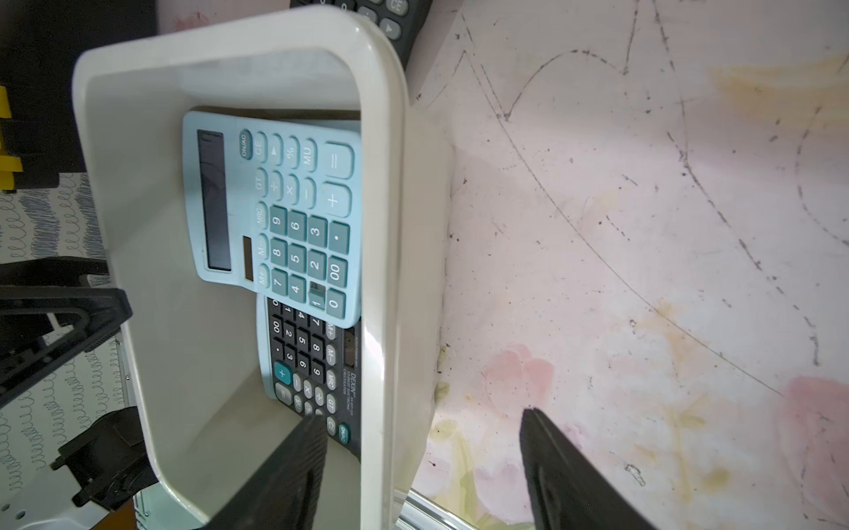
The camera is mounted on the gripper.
the light blue calculator seen at (272, 177) vertical alignment error from the gripper axis, hand camera: up 4.5 centimetres
the white storage box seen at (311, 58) side-to-side offset from the jaws: left 4.2 centimetres
in-plane offset from the gripper axis to the black calculator seen at (399, 17): left 1.7 centimetres, up 13.6 centimetres
